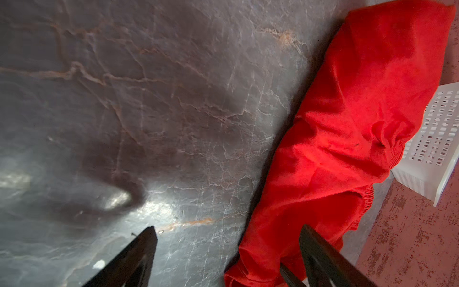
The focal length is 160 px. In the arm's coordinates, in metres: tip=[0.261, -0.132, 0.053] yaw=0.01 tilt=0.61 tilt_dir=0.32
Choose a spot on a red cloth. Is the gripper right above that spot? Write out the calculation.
Red cloth: pixel (359, 117)
Where the gripper would land: (194, 195)
Error right in the picture: about 0.139 m
Error up in the picture: about 0.054 m
Picture right, in the arm's axes = (cos(yaw), sin(yaw)) = (cos(0.01), sin(0.01)) = (1.000, 0.010)
Picture up, in the arm's axes = (-sin(yaw), cos(yaw)) = (-0.010, 1.000)
Move = error right * picture right + error up * picture up = 0.139 * (1.000, 0.010) + 0.054 * (-0.010, 1.000) = (0.138, 0.055) m
New position = tip + move = (0.261, -0.132) + (0.138, 0.055) = (0.399, -0.077) m
Length of the move = sqrt(0.138^2 + 0.055^2) = 0.149 m
Lined up (within 0.02 m)? 0.149 >= 0.02, so no
